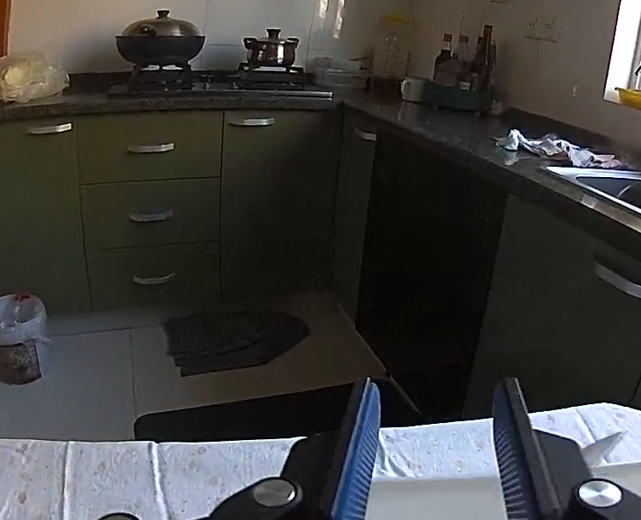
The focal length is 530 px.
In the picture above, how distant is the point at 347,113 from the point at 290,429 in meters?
0.99

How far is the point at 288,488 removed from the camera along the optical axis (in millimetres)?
81

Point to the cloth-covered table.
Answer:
(38, 503)

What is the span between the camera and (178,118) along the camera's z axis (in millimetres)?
1557

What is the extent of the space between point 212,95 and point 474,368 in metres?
1.12

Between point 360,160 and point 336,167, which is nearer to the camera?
point 360,160

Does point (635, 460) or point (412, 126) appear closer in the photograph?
point (635, 460)

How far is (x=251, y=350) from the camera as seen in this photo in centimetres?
176.0

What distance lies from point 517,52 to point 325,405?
1343 millimetres

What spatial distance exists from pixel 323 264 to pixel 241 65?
2.681 feet

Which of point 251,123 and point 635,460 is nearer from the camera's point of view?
point 635,460

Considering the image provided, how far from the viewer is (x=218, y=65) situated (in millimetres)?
2031

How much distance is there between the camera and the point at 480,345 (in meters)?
1.08

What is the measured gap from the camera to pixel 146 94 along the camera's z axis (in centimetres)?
157.6

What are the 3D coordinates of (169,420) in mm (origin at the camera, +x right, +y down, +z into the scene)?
(-445, 447, 1411)

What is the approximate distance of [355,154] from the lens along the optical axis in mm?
1648

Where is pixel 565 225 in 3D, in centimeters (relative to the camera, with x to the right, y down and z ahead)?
(40.3, -5.8, 80.1)

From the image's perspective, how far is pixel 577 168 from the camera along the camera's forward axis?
1004mm

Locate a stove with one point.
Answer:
[218, 80]
